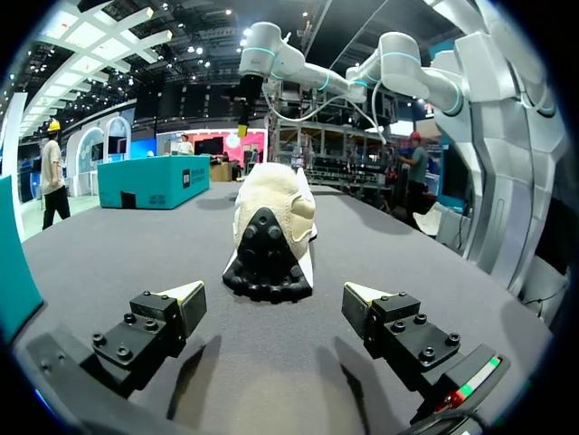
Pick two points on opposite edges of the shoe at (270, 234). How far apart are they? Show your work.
Actual size ≈ 12.0 cm
Endpoints: (267, 299), (274, 163)
Size in the image = sqrt((274 - 267)^2 + (299 - 163)^2) = 136 px
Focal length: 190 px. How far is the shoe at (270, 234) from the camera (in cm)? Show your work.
Depth = focal length * actual size / size in the image = 190 * 12.0 / 136 = 16.8 cm
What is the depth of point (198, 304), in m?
0.09
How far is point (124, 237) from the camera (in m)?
0.25
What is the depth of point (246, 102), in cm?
44.9
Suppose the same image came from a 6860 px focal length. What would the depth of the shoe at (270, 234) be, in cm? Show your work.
Depth = focal length * actual size / size in the image = 6860 * 12.0 / 136 = 605.3 cm
